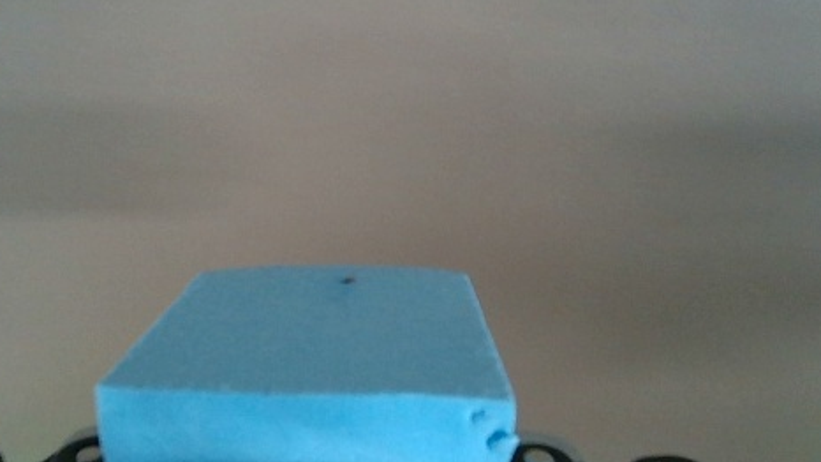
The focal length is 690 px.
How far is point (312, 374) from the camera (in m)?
0.105
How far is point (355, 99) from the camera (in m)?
0.396
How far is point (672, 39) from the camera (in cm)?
38.2
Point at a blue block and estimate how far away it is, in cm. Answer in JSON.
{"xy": [307, 420], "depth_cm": 9.9}
